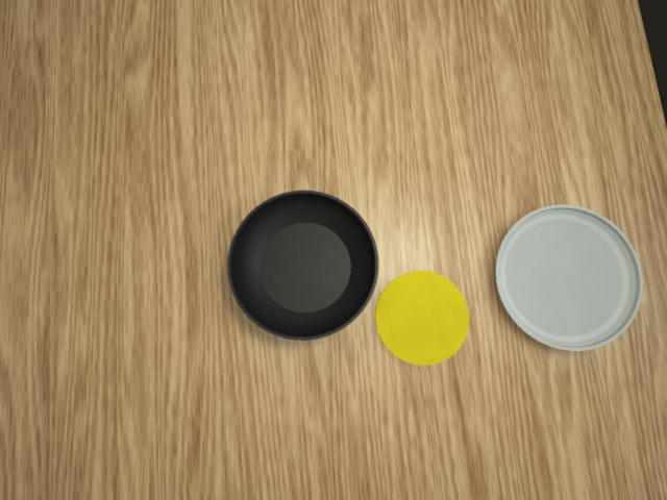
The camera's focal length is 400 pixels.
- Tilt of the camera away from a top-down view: 9°
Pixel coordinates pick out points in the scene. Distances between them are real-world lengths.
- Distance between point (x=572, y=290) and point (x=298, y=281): 28cm
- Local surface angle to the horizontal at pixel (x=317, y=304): 1°
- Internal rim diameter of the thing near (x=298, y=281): 14cm
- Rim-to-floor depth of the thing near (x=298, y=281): 3cm
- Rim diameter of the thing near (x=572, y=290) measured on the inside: 14cm
